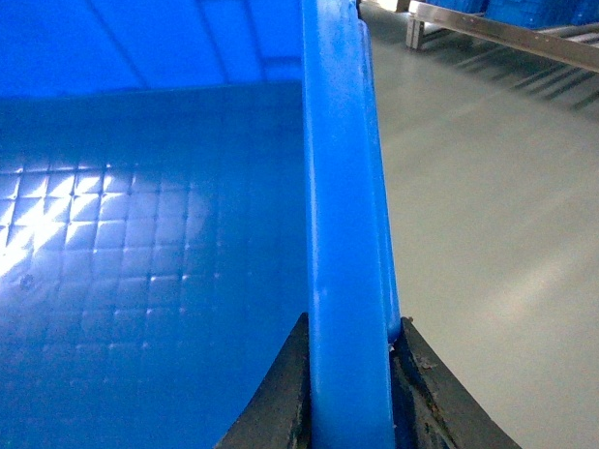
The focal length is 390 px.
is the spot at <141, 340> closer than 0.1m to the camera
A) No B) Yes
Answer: A)
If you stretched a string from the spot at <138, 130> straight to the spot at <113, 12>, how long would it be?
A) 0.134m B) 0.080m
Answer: B)
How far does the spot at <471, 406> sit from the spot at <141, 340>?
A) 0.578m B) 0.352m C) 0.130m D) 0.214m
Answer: D)
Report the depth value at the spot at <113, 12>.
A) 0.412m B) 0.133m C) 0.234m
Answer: C)
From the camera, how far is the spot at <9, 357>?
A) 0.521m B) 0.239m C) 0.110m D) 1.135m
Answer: B)
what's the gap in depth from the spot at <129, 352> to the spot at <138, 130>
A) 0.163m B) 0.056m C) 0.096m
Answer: B)
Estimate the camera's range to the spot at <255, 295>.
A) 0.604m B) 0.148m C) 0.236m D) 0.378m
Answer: C)
